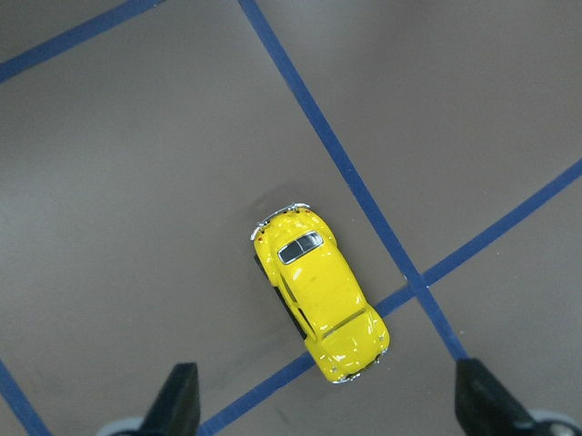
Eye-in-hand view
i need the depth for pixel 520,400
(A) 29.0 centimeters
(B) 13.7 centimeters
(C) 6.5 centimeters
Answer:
(A)
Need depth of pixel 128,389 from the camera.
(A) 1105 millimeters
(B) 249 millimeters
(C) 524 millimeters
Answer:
(B)
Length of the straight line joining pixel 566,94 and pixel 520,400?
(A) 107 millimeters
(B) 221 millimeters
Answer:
(B)
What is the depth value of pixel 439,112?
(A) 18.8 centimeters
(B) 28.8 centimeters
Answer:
(B)
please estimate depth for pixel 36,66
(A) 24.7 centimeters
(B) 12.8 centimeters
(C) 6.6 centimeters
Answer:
(A)
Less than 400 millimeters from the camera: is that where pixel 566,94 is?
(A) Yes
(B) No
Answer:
(A)
